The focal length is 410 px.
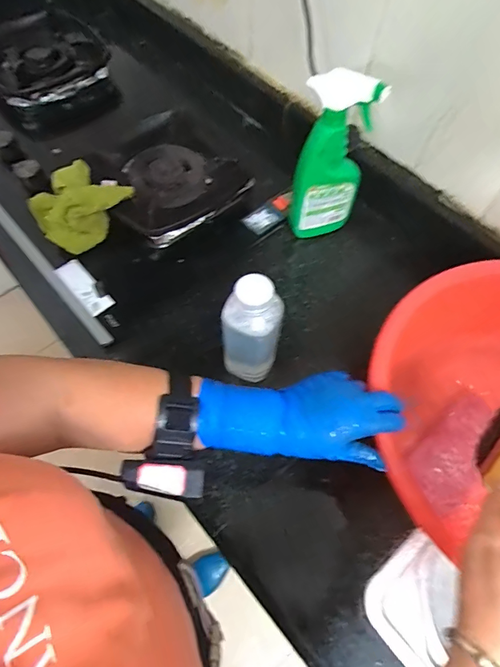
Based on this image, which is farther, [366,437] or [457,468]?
[457,468]

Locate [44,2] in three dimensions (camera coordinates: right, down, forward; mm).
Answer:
(-446, -717, 889)

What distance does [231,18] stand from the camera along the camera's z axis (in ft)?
2.450

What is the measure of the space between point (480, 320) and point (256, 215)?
0.372 meters

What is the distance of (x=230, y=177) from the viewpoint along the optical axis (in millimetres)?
671

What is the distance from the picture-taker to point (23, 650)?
19.1 centimetres

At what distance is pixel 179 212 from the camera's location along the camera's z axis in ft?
2.186

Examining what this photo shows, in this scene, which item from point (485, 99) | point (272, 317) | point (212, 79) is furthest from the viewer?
point (212, 79)

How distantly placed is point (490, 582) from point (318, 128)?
491 millimetres

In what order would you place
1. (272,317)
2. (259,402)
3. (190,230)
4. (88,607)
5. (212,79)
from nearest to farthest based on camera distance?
(88,607)
(259,402)
(272,317)
(190,230)
(212,79)

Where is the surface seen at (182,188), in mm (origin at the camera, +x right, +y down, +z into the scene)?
(-113, -241, 682)

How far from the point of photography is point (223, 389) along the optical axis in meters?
0.379

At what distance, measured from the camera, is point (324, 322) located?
618mm

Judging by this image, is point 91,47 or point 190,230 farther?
point 91,47

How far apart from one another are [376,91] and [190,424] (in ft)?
1.328

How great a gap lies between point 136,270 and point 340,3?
0.457 meters

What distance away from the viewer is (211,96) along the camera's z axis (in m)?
0.819

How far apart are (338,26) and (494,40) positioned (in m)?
0.204

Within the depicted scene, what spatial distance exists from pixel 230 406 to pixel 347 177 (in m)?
0.398

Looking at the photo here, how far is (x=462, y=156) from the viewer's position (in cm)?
55.4

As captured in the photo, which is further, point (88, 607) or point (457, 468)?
point (457, 468)

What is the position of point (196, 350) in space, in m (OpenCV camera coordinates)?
(-0.077, 0.025, 0.583)

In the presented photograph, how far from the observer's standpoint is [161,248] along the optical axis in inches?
25.58
